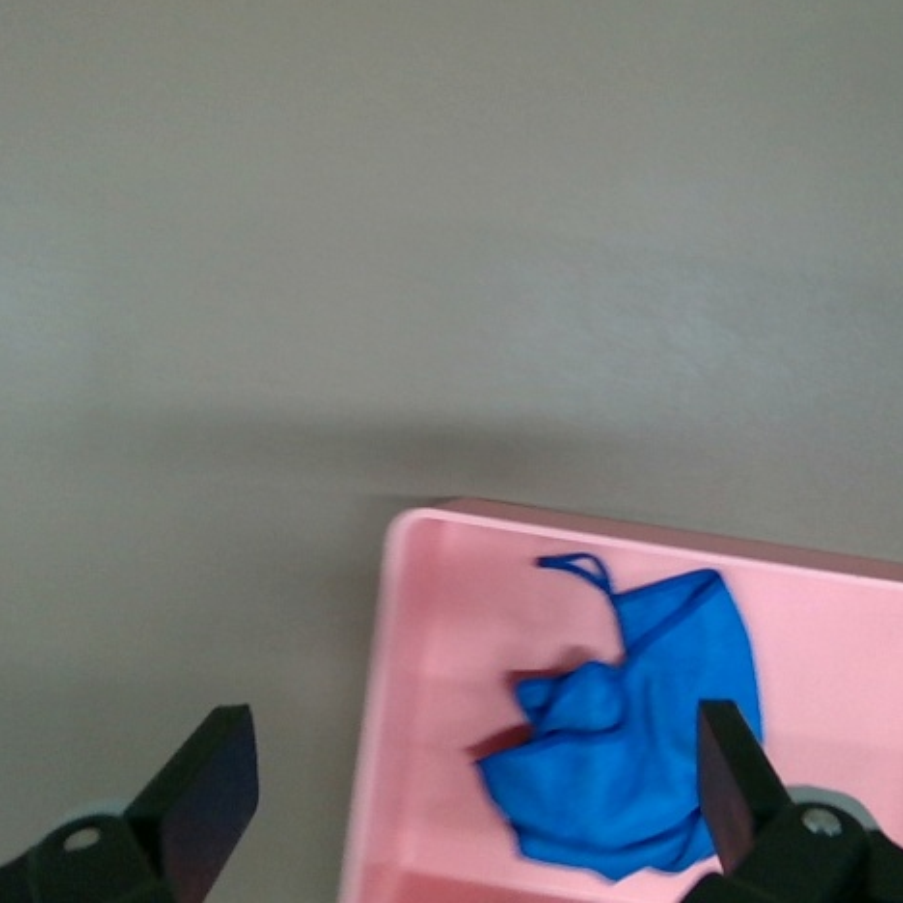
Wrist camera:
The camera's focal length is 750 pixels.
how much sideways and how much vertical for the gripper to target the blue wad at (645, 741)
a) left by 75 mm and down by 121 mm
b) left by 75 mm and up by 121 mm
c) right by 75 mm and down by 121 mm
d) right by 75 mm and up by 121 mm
c)
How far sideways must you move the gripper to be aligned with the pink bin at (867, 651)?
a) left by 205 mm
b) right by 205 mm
b)
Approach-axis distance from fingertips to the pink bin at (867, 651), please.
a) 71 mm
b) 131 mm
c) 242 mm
c)
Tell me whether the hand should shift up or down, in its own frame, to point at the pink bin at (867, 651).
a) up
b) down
b)
